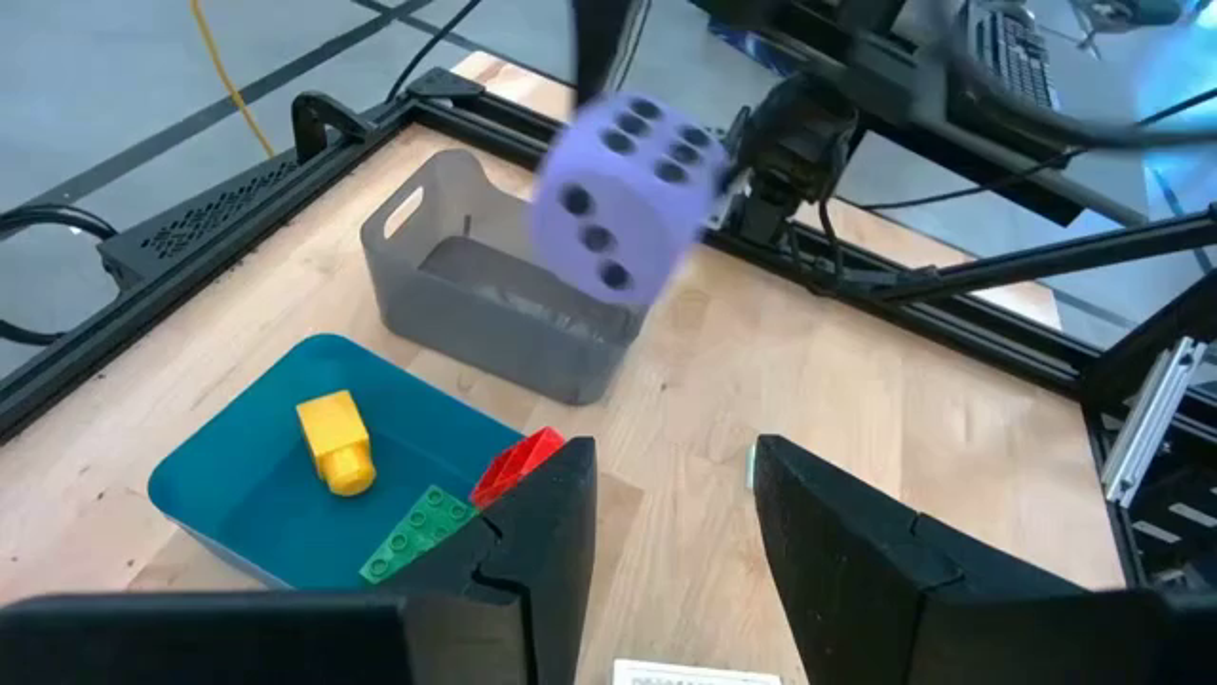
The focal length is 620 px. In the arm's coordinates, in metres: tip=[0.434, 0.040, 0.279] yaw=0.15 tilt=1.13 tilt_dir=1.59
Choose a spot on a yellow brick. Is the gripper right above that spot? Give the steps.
Yellow brick: at (335, 436)
Spot straight below the gripper: below the image
Gap right in the image ~ -0.115 m
Gap up in the image ~ 0.147 m
Image right, in the arm's axes = (cos(yaw), sin(yaw)) = (cos(0.15), sin(0.15)) = (0.989, 0.149)
Image up, in the arm's axes = (-sin(yaw), cos(yaw)) = (-0.149, 0.989)
Move = gap right * image right + gap up * image up = -0.115 * (0.989, 0.149) + 0.147 * (-0.149, 0.989) = (-0.136, 0.128) m
New position = tip + move = (0.434, 0.040) + (-0.136, 0.128) = (0.298, 0.168) m
Length of the move = sqrt((-0.136)**2 + 0.128**2) = 0.187 m
Lined up (within 0.02 m)? 0.187 >= 0.02, so no
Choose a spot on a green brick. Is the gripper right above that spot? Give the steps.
Green brick: at (413, 529)
Spot straight below the gripper: below the image
Gap right in the image ~ -0.061 m
Gap up in the image ~ 0.103 m
Image right, in the arm's axes = (cos(yaw), sin(yaw)) = (cos(0.15), sin(0.15)) = (0.989, 0.149)
Image up, in the arm's axes = (-sin(yaw), cos(yaw)) = (-0.149, 0.989)
Move = gap right * image right + gap up * image up = -0.061 * (0.989, 0.149) + 0.103 * (-0.149, 0.989) = (-0.076, 0.093) m
New position = tip + move = (0.434, 0.040) + (-0.076, 0.093) = (0.358, 0.133) m
Length of the move = sqrt((-0.076)**2 + 0.093**2) = 0.120 m
Lined up (within 0.02 m)? 0.120 >= 0.02, so no
